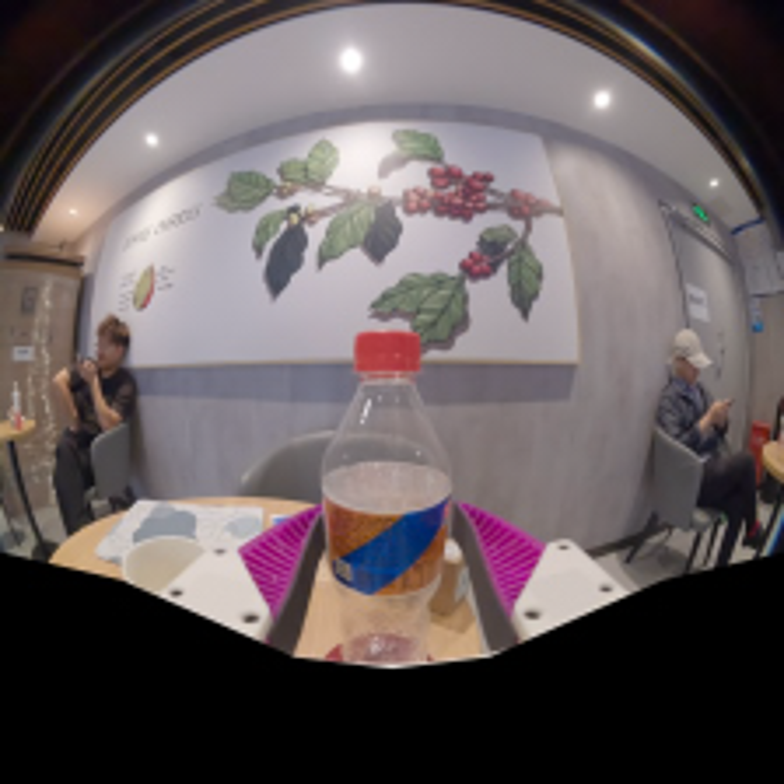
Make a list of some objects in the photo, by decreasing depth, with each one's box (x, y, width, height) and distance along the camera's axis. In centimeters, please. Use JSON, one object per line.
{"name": "botanical wall picture", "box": [214, 130, 350, 220], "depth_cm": 114.5}
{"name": "gray chair", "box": [238, 430, 94, 74], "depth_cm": 101.5}
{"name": "paper placemat", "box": [94, 500, 168, 64], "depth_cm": 37.0}

